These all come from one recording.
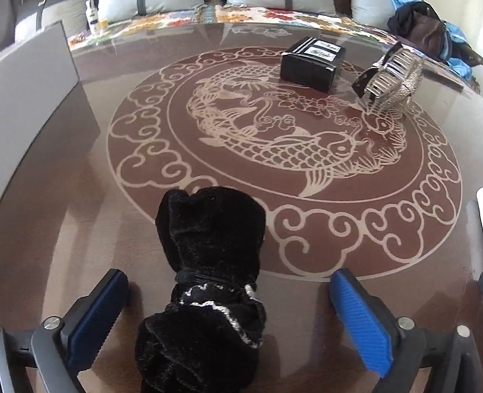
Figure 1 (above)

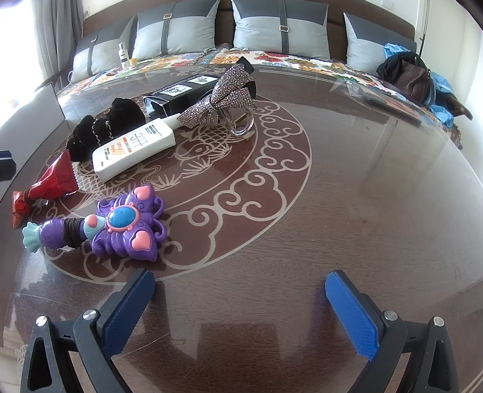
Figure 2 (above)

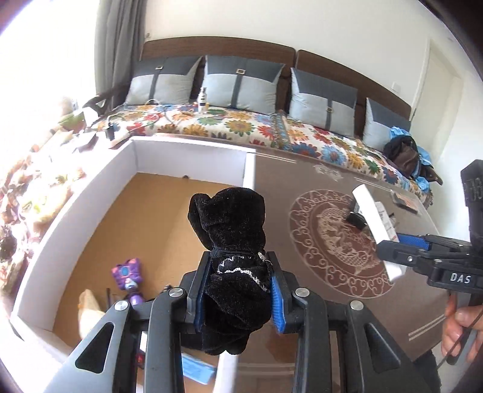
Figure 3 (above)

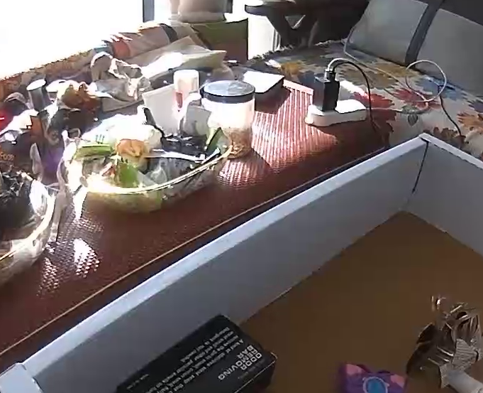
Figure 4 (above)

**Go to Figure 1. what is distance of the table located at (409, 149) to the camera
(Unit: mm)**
185

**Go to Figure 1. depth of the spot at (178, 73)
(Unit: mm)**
253

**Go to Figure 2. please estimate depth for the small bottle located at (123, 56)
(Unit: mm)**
772

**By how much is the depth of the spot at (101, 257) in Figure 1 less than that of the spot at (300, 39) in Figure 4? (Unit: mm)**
1376

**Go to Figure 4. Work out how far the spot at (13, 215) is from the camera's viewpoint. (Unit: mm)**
524

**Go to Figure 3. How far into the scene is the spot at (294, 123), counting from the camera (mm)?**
1124

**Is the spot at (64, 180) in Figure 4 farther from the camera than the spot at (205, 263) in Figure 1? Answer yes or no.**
yes

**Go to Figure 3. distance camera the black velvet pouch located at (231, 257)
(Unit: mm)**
107

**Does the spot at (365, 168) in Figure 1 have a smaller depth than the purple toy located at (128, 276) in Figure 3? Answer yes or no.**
yes

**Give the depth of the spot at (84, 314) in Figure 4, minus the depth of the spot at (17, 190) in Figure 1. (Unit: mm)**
340

